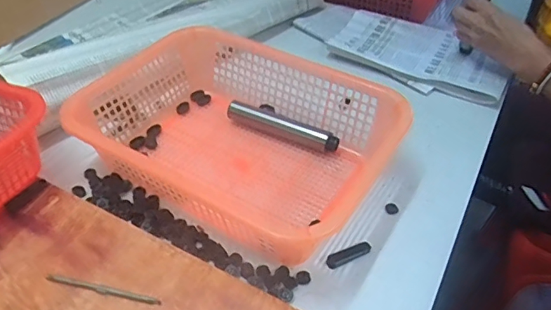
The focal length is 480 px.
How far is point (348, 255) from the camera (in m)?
0.493
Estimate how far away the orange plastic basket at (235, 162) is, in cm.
56.2
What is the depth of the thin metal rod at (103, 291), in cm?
45.0
